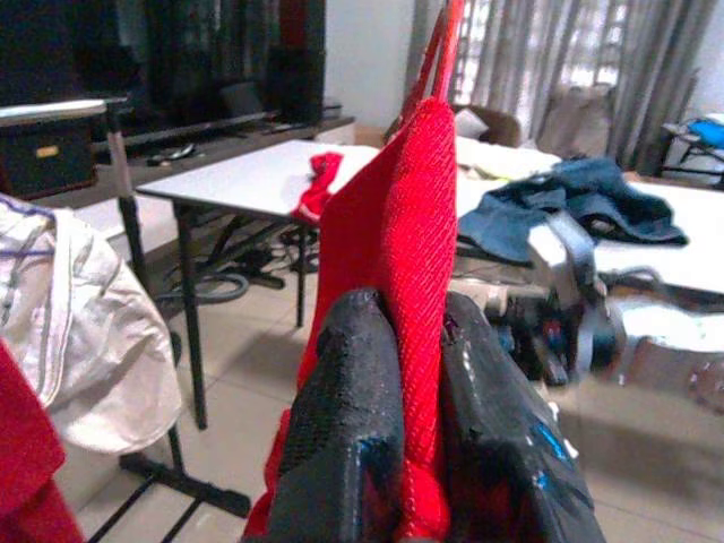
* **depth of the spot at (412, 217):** 8.0 centimetres
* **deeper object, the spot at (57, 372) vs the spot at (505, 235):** the spot at (505, 235)
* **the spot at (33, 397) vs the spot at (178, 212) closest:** the spot at (33, 397)
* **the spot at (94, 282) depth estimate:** 64.2 centimetres
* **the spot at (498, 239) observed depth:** 79.0 centimetres
